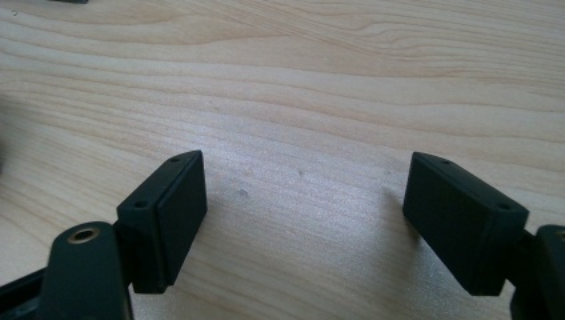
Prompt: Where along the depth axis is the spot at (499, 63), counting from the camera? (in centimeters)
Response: 14.2 cm

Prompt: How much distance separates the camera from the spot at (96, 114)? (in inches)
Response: 4.9 in

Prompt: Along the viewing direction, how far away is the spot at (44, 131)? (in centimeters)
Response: 11.9 cm

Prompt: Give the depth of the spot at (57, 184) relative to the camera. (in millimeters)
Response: 108 mm

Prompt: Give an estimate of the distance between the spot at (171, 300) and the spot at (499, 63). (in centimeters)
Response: 17.7 cm

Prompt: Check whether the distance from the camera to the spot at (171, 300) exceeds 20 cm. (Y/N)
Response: N

